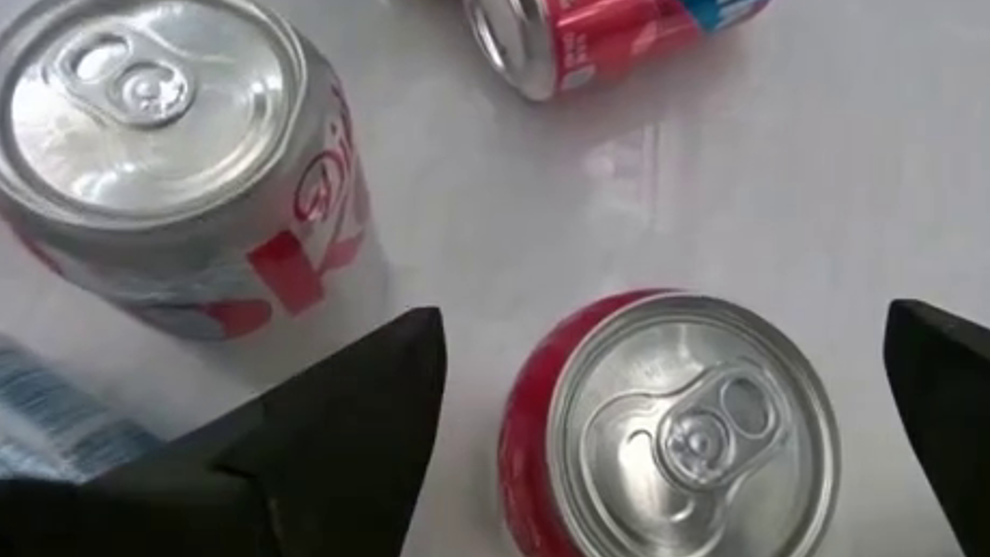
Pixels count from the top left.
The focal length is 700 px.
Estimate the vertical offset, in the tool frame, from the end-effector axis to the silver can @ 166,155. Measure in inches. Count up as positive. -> 1.0
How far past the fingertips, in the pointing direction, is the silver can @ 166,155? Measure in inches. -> 0.8
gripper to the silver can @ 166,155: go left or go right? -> left
